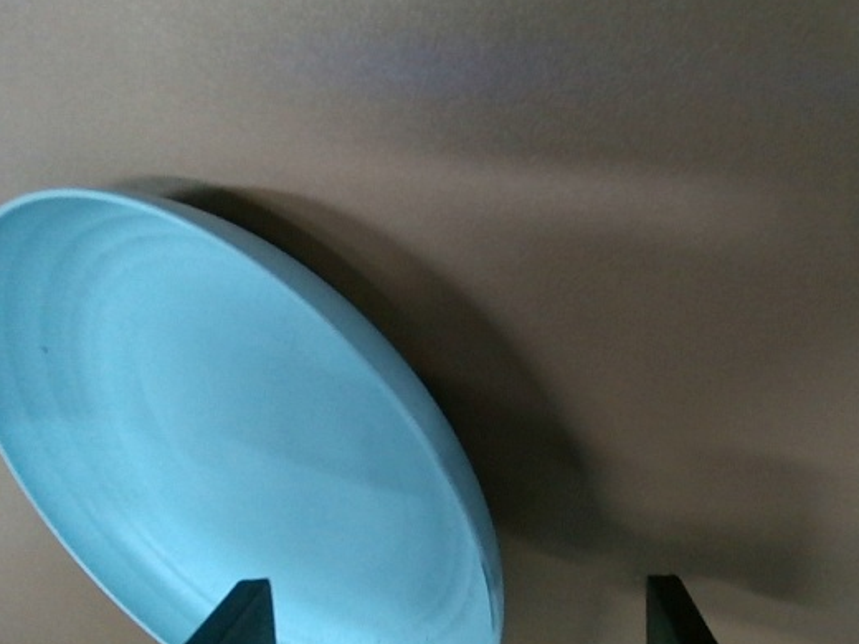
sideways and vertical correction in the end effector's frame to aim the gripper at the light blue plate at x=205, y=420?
Move the gripper 0.088 meters to the left and 0.031 meters up.
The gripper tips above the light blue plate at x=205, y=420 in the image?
No.
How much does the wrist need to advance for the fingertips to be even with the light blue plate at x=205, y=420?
Approximately 0.053 meters.
